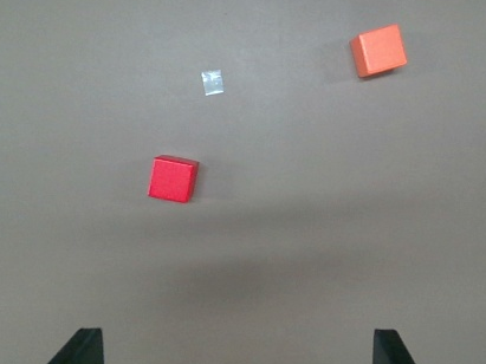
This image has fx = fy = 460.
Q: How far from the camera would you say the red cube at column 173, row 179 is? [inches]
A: Depth: 21.7 in.
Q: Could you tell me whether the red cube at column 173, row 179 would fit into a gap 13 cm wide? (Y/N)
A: Y
